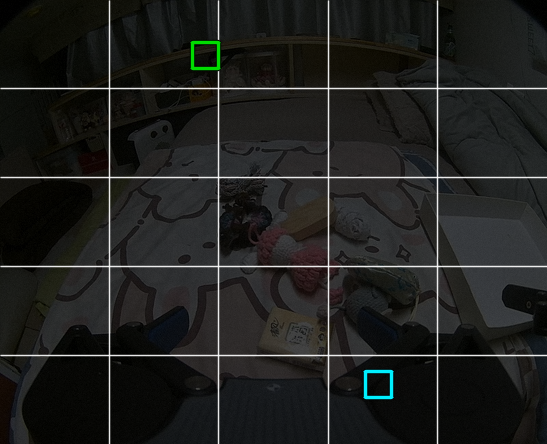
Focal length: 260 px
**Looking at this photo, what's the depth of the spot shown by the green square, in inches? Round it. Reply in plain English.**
About 40 inches.

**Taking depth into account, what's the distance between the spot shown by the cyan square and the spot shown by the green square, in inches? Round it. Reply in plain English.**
About 58 inches, straight-line.

